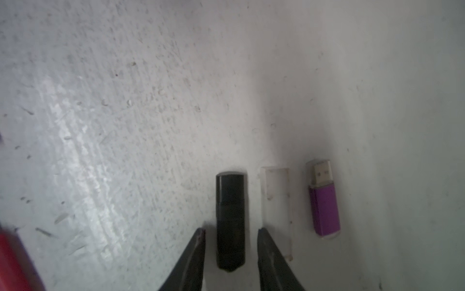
If every pixel's x is replaced by the image width minus x, which side of the black usb drive at (230, 222) does the uncovered purple drive at (324, 209) land on, right or left? left
Counting the uncovered purple drive at (324, 209) and the black usb drive at (230, 222), how many lie further right in the image than the black usb drive at (230, 222): one or none? one
